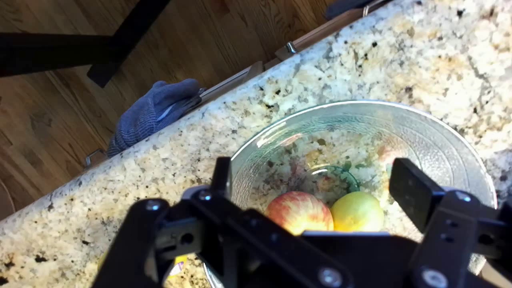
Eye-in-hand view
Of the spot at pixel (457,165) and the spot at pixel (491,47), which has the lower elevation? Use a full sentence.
Of the spot at pixel (457,165) and the spot at pixel (491,47), the spot at pixel (491,47) is lower.
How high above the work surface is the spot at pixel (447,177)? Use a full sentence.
Relative to the work surface, the height of the spot at pixel (447,177) is 6.4 cm.
